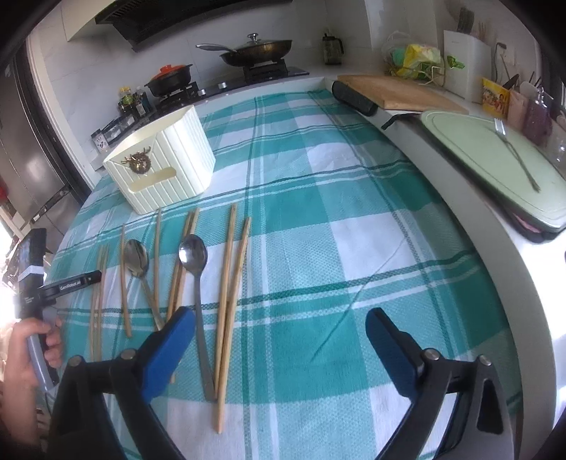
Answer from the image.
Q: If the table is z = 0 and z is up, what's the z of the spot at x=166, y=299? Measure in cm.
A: 0.0cm
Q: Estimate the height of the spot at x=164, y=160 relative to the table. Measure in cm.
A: 7.8cm
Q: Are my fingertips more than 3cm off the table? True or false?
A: true
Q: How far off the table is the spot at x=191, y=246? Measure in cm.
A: 1.9cm
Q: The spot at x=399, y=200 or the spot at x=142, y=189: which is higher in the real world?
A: the spot at x=142, y=189
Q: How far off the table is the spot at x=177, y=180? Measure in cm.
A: 3.8cm
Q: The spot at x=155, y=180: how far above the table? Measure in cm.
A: 5.3cm
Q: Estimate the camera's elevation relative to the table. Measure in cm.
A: 18.0cm
